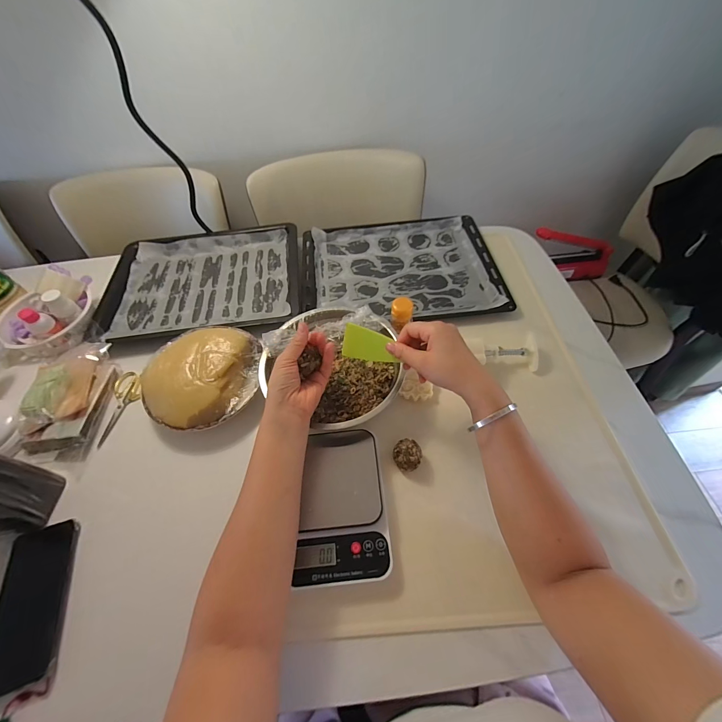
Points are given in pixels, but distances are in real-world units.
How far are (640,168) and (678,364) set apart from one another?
0.71 metres

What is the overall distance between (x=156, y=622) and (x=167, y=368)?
0.35m

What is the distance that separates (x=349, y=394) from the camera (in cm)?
46.9

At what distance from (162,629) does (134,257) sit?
68.9 centimetres

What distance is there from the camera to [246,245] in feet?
2.44

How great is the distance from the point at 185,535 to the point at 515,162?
1586 mm

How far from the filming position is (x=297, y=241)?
0.72 metres

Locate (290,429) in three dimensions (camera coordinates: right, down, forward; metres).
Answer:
(-0.083, 0.080, 0.376)

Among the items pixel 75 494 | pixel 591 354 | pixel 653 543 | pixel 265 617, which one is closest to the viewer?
pixel 265 617

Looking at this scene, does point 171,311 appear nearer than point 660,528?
No

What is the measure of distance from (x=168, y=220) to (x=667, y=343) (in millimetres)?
1550

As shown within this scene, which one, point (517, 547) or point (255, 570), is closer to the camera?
point (255, 570)

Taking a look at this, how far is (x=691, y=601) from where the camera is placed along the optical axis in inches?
13.62

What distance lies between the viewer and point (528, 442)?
1.123 feet

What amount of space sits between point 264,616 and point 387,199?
2.863 feet

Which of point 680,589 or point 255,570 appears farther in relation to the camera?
point 680,589

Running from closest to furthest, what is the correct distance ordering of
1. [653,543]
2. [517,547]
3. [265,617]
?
[265,617]
[517,547]
[653,543]

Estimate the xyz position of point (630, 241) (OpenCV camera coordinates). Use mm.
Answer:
(877, -388, 1050)

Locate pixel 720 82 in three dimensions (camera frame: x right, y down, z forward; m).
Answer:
(1.169, -0.904, 1.048)

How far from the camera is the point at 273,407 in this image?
380mm

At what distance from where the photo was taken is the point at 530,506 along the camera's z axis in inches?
12.92

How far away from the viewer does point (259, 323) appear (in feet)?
1.91

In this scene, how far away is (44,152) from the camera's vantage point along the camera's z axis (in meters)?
1.14
